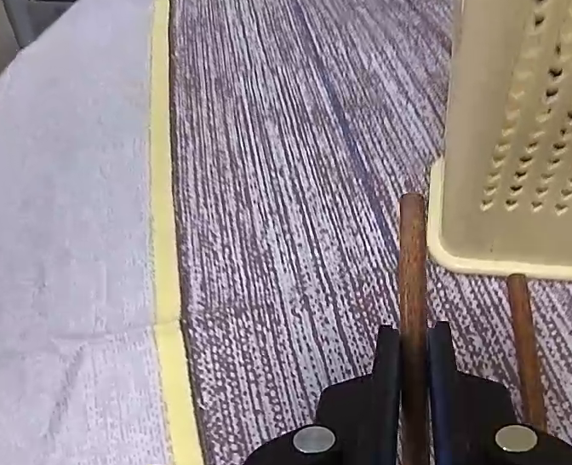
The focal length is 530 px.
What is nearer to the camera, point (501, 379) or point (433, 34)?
point (501, 379)

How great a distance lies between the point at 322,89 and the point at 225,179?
7.7 centimetres

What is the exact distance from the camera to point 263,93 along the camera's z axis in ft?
0.893

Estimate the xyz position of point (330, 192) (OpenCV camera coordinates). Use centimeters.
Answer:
(1.9, -1.7, 22.4)

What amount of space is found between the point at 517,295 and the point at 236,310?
0.340ft

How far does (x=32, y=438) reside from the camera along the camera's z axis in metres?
0.169

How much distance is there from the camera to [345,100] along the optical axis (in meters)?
0.260

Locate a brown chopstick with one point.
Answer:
(411, 263)

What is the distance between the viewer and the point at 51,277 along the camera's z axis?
0.697 feet

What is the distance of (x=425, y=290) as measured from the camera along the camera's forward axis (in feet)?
0.593

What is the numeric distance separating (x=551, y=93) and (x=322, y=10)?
22.7cm

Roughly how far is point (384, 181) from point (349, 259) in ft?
0.141

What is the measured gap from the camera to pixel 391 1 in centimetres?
32.2

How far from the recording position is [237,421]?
0.550ft

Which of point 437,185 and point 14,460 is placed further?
point 437,185

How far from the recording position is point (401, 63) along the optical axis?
0.901 feet

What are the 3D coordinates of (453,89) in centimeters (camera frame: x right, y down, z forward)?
(4.7, -4.1, 14.1)
